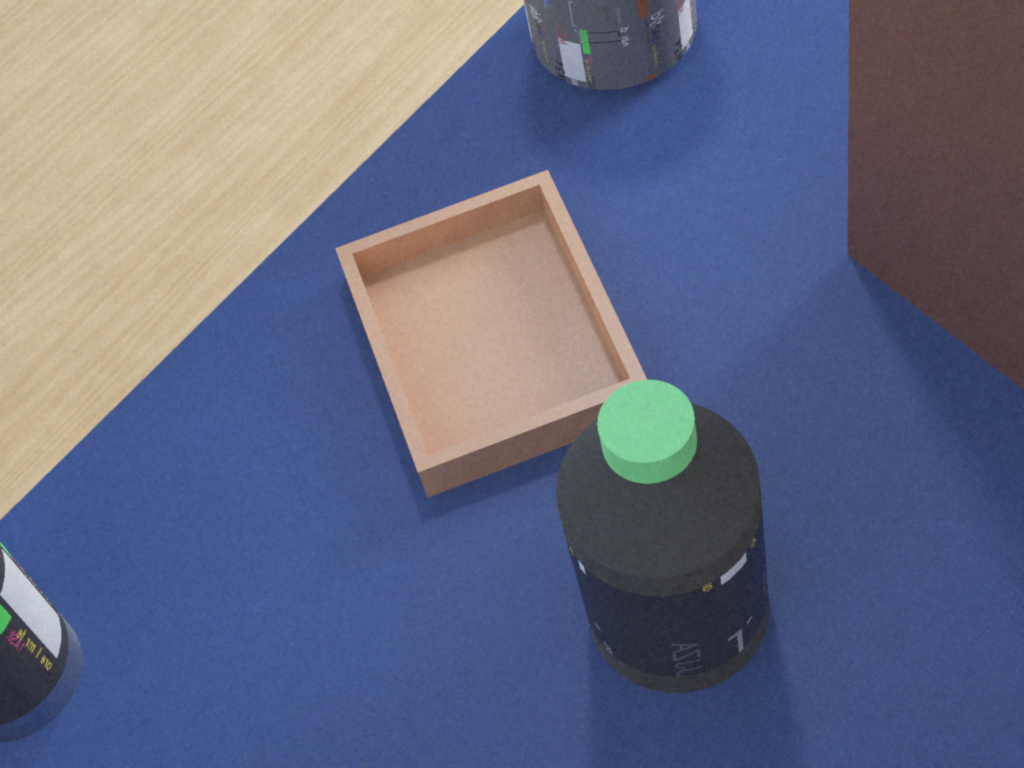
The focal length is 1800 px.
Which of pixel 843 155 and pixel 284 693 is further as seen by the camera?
pixel 843 155

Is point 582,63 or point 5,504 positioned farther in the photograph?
point 5,504

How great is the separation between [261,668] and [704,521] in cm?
20.3

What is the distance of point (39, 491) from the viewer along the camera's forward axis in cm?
74.1

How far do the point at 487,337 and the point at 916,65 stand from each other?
21.8cm

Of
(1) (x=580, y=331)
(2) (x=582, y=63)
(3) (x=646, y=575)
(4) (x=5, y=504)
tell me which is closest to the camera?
(3) (x=646, y=575)

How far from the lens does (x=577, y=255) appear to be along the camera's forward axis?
0.74m

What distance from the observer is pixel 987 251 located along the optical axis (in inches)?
25.69

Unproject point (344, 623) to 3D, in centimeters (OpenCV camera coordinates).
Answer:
(-6.4, 9.2, 68.7)

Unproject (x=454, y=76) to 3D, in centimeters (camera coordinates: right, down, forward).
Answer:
(-2.7, -14.2, 83.0)

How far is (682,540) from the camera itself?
0.57 m

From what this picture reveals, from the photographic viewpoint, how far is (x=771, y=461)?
0.70 metres

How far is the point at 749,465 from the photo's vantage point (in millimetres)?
585

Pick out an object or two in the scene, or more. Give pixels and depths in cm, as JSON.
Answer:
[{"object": "bottle", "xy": [666, 538], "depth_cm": 56.8}]

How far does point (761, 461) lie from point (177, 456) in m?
0.24

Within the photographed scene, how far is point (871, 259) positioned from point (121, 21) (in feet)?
5.07

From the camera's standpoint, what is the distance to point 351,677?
0.67 meters

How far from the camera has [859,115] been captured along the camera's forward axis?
66.4 cm
